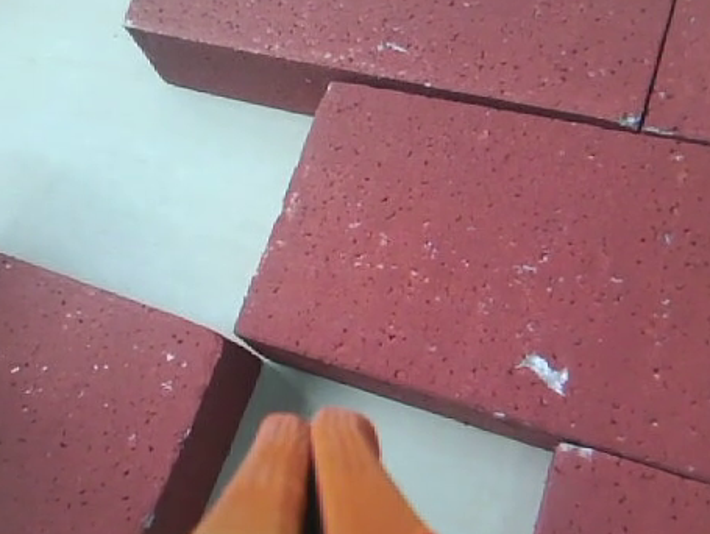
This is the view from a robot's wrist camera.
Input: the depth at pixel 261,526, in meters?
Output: 0.08 m.
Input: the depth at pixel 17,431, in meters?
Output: 0.30 m.
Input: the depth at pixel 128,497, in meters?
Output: 0.28 m.
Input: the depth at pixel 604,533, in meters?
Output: 0.25 m.
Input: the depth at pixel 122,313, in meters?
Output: 0.31 m.
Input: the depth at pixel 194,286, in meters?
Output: 0.36 m.
